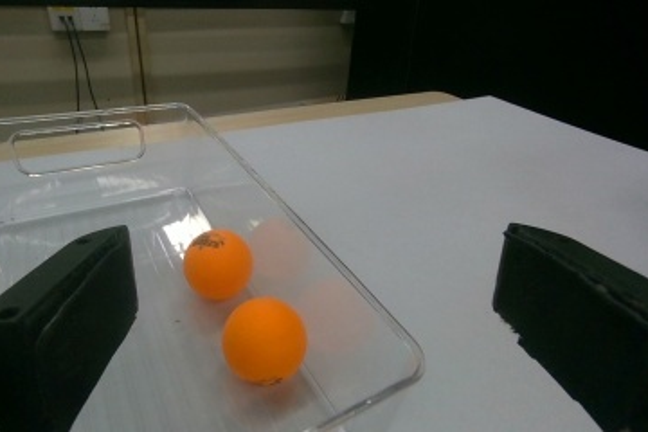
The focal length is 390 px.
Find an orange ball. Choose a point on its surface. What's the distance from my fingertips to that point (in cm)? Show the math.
Where the fingertips would meet: pixel (311, 238), depth ≈ 11.2 cm
Orange ball: pixel (218, 265), depth ≈ 20.7 cm
Ahead = object depth - fingertip depth = 20.7 - 11.2 = 9.5 cm
Right of the fingertips ≈ -4.0 cm
Down from the fingertips ≈ 2.0 cm
Straight-line distance = √(ahead² + right² + down²) = √(9.5² + (-4.0)² + 2.0²) = 10.5 cm
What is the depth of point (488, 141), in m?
0.487
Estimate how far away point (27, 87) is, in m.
1.275
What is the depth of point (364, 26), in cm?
141.3
